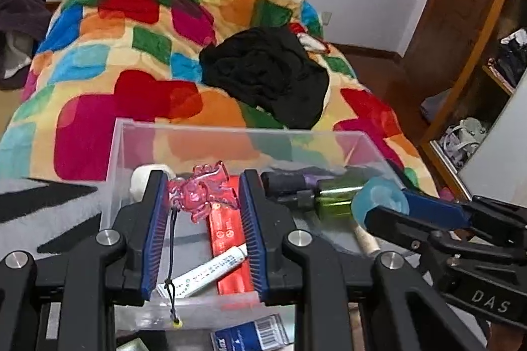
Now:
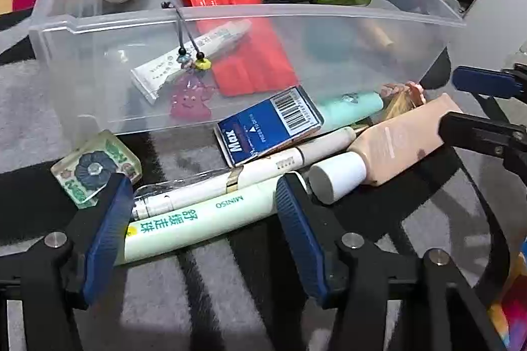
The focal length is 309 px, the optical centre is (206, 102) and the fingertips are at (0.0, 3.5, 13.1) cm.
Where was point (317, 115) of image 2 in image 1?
[284, 337]
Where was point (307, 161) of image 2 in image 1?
out of view
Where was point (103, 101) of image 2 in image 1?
[134, 308]
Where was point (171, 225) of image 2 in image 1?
out of view
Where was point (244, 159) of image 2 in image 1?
out of view
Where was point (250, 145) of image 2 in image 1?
out of view
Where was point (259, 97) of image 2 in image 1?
[247, 316]
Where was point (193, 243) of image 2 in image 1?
out of view
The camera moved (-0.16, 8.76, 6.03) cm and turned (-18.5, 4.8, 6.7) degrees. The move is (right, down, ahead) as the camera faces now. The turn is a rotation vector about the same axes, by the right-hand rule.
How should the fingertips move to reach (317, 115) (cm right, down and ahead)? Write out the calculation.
In image 1: (284, 337)
Lens distortion: too large to triangulate
Depth: about 14.4 cm
Right of the camera: about 5.4 cm
Down from the camera: about 0.6 cm
From the fingertips = (right, down, depth) - fingertips = (5.4, 0.6, 14.4) - (0.0, 3.5, 13.1) = (5.4, -2.9, 1.3) cm
Would the fingertips close on that exact spot? no
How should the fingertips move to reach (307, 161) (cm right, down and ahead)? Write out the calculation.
In image 1: out of view, so can't triangulate
Depth: about 14.2 cm
Right of the camera: about 4.9 cm
Down from the camera: about 2.9 cm
From the fingertips = (right, down, depth) - fingertips = (4.9, 2.9, 14.2) - (0.0, 3.5, 13.1) = (4.9, -0.6, 1.1) cm
Would the fingertips close on that exact spot? maybe
